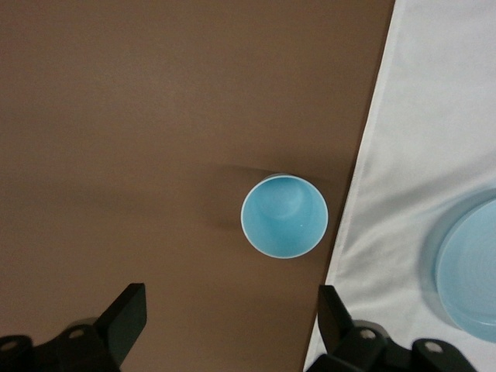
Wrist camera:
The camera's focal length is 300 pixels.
What forward distance along the approach axis separates the fingertips from the blue plate located at (466, 265) in inches? Format: JSON
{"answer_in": 7.1}
Estimate the gripper-frame move that brings the fingertips to the blue cup. (in inches) Format: JSON Count right and up and forward as positive.
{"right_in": 2.0, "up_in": 0.5, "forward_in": 7.3}
Left or right: where is the blue plate located at (466, 265) relative to the jaws? Format: JSON
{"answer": "right"}
